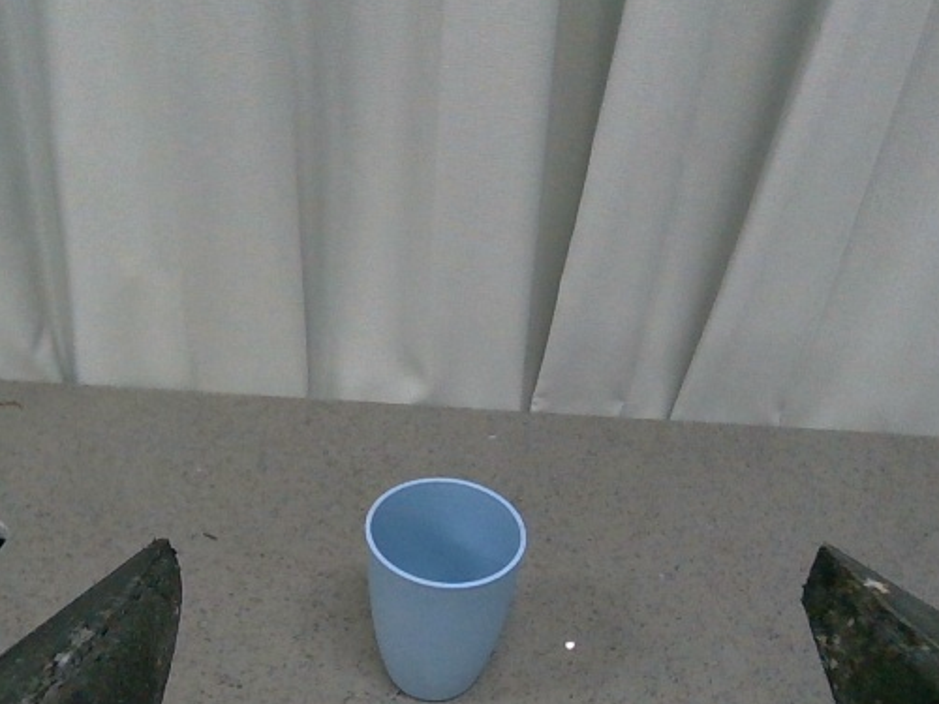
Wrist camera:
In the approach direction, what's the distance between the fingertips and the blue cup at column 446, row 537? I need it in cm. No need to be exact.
25
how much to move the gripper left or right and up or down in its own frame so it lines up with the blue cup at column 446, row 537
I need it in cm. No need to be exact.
right 1, then down 19
